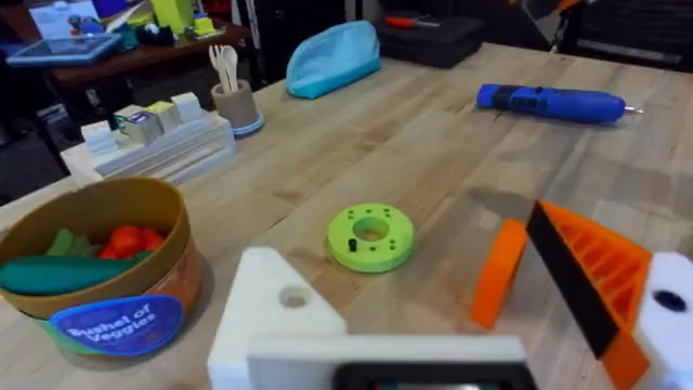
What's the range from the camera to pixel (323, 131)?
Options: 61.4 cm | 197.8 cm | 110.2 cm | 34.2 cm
61.4 cm
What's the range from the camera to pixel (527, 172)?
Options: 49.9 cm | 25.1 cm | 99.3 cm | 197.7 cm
49.9 cm
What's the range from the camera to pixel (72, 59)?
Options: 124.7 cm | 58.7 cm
124.7 cm
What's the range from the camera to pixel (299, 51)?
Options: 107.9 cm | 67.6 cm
67.6 cm
